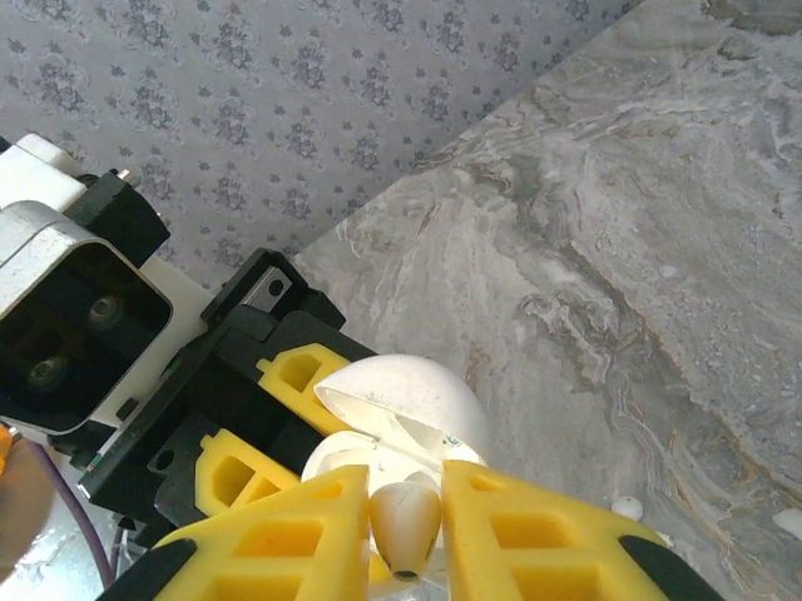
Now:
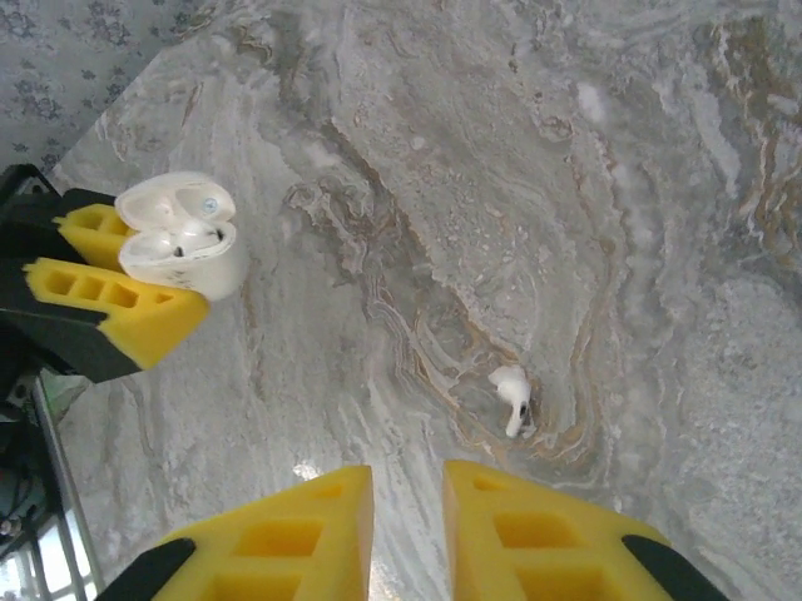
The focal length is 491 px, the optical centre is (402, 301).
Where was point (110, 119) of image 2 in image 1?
[351, 224]
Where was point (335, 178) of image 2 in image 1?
[574, 293]
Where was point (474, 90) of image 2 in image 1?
[732, 230]
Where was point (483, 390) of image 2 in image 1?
[766, 531]
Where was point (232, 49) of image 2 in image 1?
[471, 180]
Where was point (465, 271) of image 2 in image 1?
[732, 398]
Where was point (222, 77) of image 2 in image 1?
[460, 200]
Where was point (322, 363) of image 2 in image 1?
[556, 466]
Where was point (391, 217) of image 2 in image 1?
[639, 335]
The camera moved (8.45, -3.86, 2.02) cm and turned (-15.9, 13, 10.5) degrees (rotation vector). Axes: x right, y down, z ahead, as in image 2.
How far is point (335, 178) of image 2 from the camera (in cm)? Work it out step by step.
Same point in image 1: (574, 293)
Lens distortion: small
Corrected for the turn = (574, 293) rotated by (15.9, -13, -10.5) degrees = (445, 135)
Parallax in x = 445 - 335 = 110 px
Pixels from centre = 445 - 402 = 43 px
Depth = (focal length · move right - pixels from centre · move ahead) / parallax = (491 · 8.45 - 43 · 2.02) / 110 = (4148.95 - 86.86) / 110 = 4062.09 / 110 = 36.9 cm
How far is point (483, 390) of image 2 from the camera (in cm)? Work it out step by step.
Same point in image 1: (766, 531)
Lens distortion: small
Corrected for the turn = (766, 531) rotated by (15.9, -13, -10.5) degrees = (617, 316)
Parallax in x = 617 - 483 = 134 px
Pixels from centre = 617 - 402 = 215 px
Depth = (focal length · move right - pixels from centre · move ahead) / parallax = (491 · 8.45 - 215 · 2.02) / 134 = (4148.95 - 434.3) / 134 = 3714.65 / 134 = 27.7 cm
